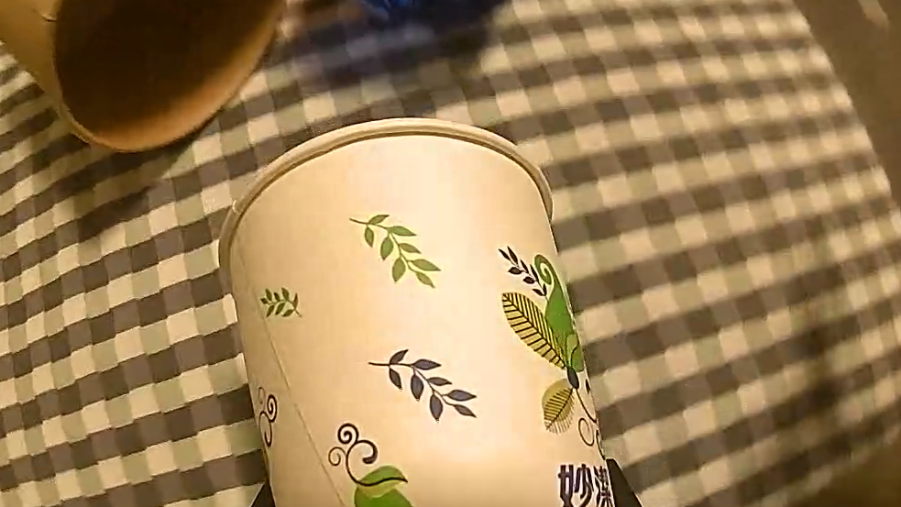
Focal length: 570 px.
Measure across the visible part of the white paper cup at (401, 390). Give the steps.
Physical span ≈ 5.4 cm
Edges: (259, 424), (581, 349)
Span in pixels = √((581 - 259)² + (424 - 349)²) = 331 px
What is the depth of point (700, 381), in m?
0.161
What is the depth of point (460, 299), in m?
0.082
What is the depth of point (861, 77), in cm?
18.0
